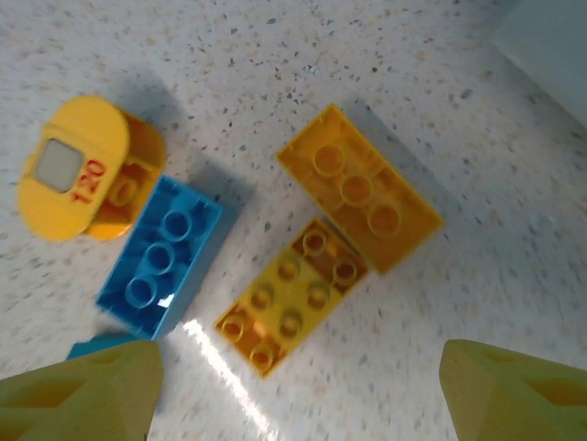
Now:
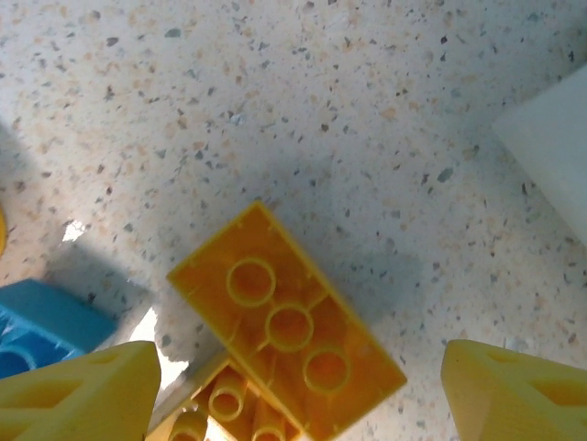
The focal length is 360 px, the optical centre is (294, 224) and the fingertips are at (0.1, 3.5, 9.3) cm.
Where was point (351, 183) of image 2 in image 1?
[396, 105]
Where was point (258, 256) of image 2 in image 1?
[333, 142]
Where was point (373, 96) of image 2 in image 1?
[408, 45]
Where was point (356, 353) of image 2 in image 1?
[406, 208]
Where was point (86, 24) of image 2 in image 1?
[218, 23]
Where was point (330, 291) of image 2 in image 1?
[384, 162]
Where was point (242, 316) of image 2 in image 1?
[324, 185]
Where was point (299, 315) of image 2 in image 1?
[363, 182]
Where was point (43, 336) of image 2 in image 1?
[198, 199]
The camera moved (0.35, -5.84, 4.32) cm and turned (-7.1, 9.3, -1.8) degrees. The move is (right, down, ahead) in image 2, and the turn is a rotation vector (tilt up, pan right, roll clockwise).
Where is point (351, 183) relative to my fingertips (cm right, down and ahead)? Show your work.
Match in image 1: (396, 105)
Lens distortion: small
Corrected for the turn = (396, 105) rotated by (7.1, -9.3, 1.8) degrees = (343, 61)
Disparity in y = 61 − 183 = -122 px
Pixels from centre = 61 − 224 = -163 px
Depth = (focal length × move down − pixels from centre × move ahead) / disparity = (360 × (-5.84) − (-163) × 4.32) / (-122) = (-2102.4 − (-704.16)) / (-122) = -1398.24 / (-122) = 11.5 cm
Right of the camera = (x − centre x) × depth / focal length = (351 − 294) × 11.5 / 360 = 1.8 cm
Down from the camera = (y − centre y) × depth / focal length = (183 − 224) × 11.5 / 360 = -1.3 cm
Offset = (right, down, depth) − fingertips = (1.8, -1.3, 11.5) − (0.1, 3.5, 9.3) = (1.7, -4.8, 2.2) cm
Between the fingers? no
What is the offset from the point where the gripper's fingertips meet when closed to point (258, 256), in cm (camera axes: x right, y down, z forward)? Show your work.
Match in image 1: (333, 142)
Lens distortion: small
Corrected for the turn = (333, 142) rotated by (7.1, -9.3, 1.8) degrees = (278, 94)
Disparity in y = 94 − 256 = -162 px
Pixels from centre = 94 − 224 = -130 px
Depth = (focal length × move down − pixels from centre × move ahead) / disparity = (360 × (-5.84) − (-130) × 4.32) / (-162) = (-2102.4 − (-561.6)) / (-162) = -1540.8 / (-162) = 9.5 cm
Right of the camera = (x − centre x) × depth / focal length = (258 − 294) × 9.5 / 360 = -0.9 cm
Down from the camera = (y − centre y) × depth / focal length = (256 − 224) × 9.5 / 360 = 0.8 cm
Offset = (right, down, depth) − fingertips = (-0.9, 0.8, 9.5) − (0.1, 3.5, 9.3) = (-1.0, -2.7, 0.2) cm
Between the fingers? no
